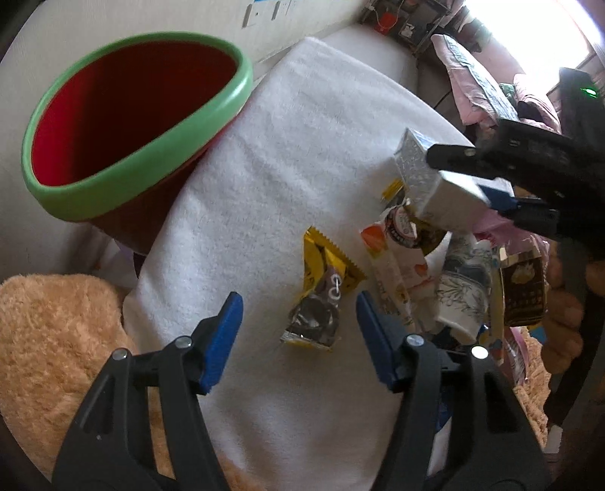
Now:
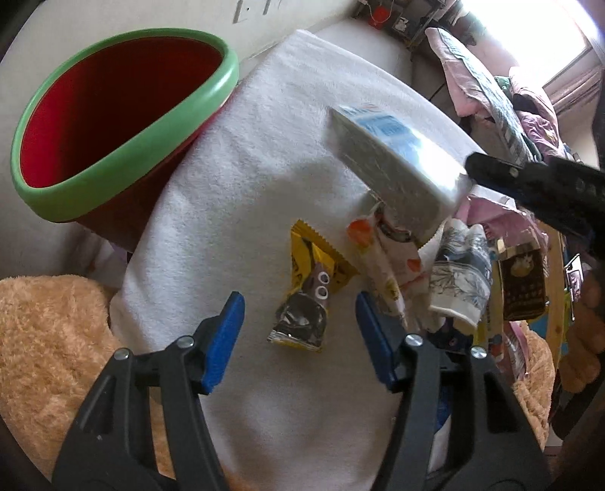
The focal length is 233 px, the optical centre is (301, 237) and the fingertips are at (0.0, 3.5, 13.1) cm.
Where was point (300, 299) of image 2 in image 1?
[311, 302]
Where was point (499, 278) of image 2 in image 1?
[500, 285]
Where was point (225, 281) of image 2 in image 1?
[239, 284]
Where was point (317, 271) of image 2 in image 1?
[329, 274]
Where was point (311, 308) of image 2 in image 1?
[321, 311]
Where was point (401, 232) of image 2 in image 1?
[410, 239]
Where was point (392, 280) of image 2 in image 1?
[402, 283]
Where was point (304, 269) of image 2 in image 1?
[317, 273]
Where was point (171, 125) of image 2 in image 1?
[188, 132]
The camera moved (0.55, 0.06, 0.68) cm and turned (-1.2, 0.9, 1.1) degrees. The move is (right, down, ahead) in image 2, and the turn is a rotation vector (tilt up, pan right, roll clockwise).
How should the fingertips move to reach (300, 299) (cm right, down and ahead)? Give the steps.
Match in image 1: (311, 302)
Lens distortion: small
Without the rotation = (311, 302) rotated by (1.2, -0.9, -1.1) degrees = (308, 297)
Parallax in x = 308 - 300 = 8 px, too small to triangulate
Depth by eye ≈ 12.5 cm
Right of the camera = (x - centre x) × depth / focal length = (300 - 301) × 12.5 / 233 = -0.1 cm
Down from the camera = (y - centre y) × depth / focal length = (299 - 237) × 12.5 / 233 = 3.3 cm
From the fingertips = (right, down, depth) - fingertips = (-0.1, 3.3, 12.5) - (0.0, 3.5, 13.1) = (-0.1, -0.2, -0.6) cm
Would closing now pinch that exact spot? yes
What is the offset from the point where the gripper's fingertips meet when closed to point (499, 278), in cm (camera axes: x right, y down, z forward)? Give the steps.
Match in image 1: (500, 285)
Lens distortion: too large to triangulate
Depth by eye ≈ 15.2 cm
Right of the camera ≈ 18.0 cm
Down from the camera ≈ 3.7 cm
From the fingertips = (right, down, depth) - fingertips = (18.0, 3.7, 15.2) - (0.0, 3.5, 13.1) = (18.0, 0.2, 2.1) cm
Would closing now pinch that exact spot? no
